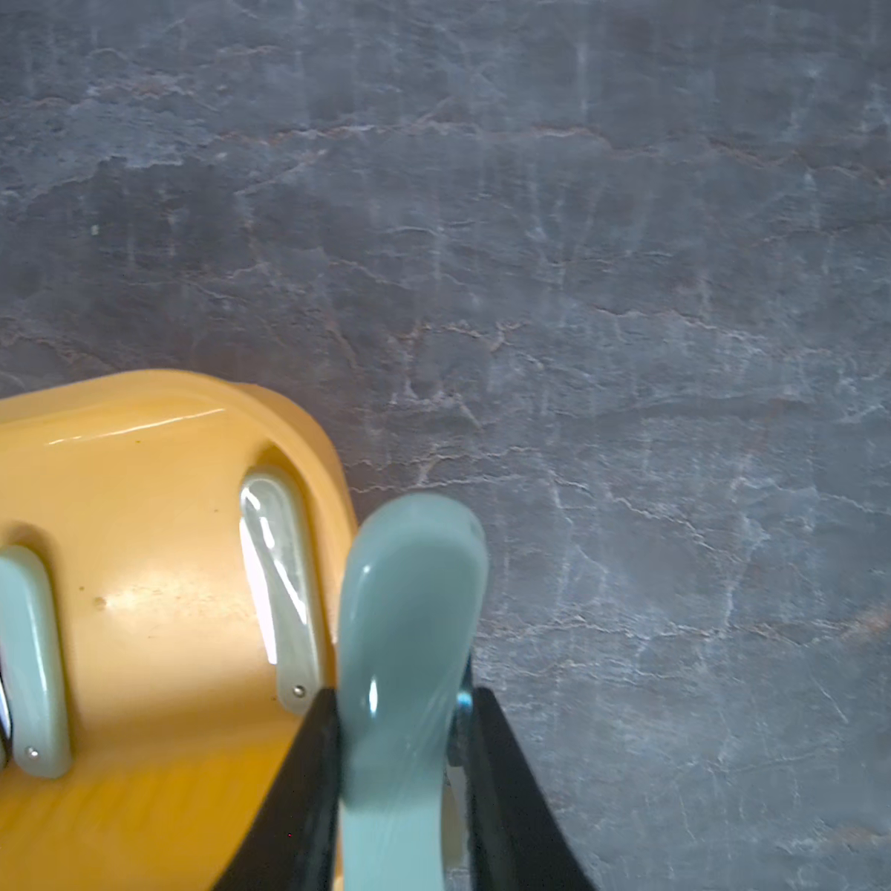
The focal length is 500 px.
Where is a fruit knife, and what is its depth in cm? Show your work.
Position in the image: (408, 655)
Edges: (338, 684), (456, 701)
Size in pixels = √((456 − 338)² + (701 − 684)²) = 119 px
True size ≈ 2.0 cm
Distance = focal length × true size ÷ size in pixels = 500 × 2.0 ÷ 119 = 8.4 cm
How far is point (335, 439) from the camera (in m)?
0.20
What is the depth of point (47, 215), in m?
0.18
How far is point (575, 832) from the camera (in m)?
0.23
